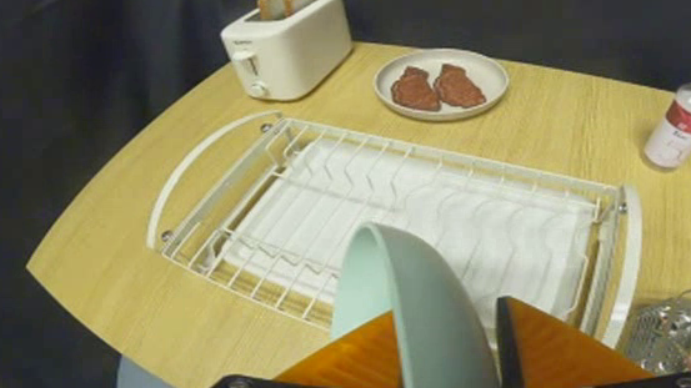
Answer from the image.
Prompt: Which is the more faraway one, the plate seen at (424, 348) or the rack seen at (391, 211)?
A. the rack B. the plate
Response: A.

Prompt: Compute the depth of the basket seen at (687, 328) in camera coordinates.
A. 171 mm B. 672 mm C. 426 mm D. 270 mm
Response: D.

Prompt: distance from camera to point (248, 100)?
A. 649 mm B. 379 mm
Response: A.

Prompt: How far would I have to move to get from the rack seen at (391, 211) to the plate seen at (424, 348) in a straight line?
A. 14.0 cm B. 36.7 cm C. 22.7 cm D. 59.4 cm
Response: B.

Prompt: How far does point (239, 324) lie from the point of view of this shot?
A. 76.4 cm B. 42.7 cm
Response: B.

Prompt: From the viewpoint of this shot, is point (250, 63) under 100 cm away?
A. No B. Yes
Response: B.

